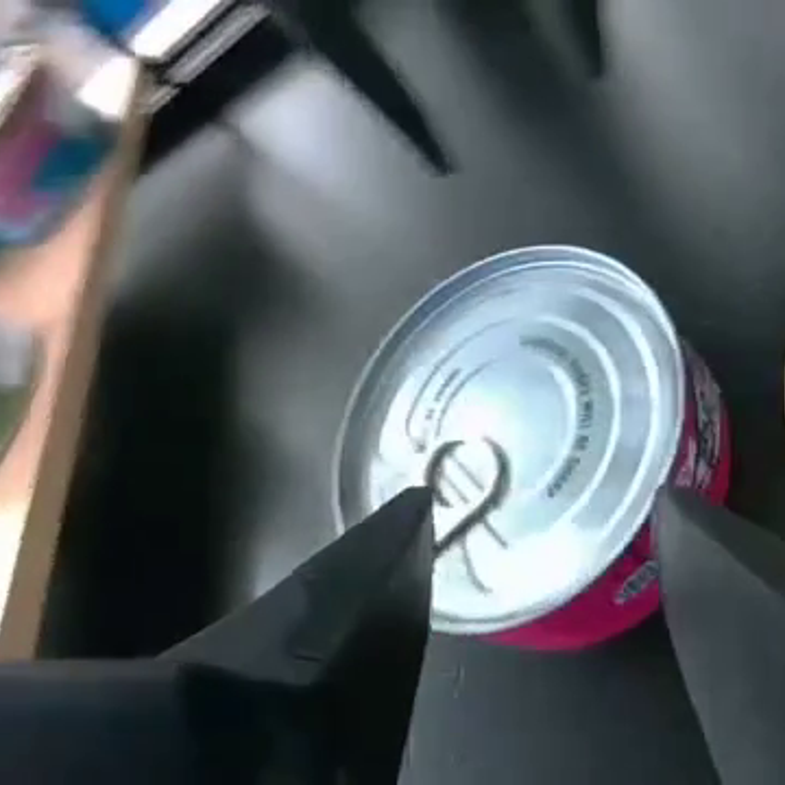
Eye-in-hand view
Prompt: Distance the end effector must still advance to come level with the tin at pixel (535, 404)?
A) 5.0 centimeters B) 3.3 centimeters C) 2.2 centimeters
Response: B

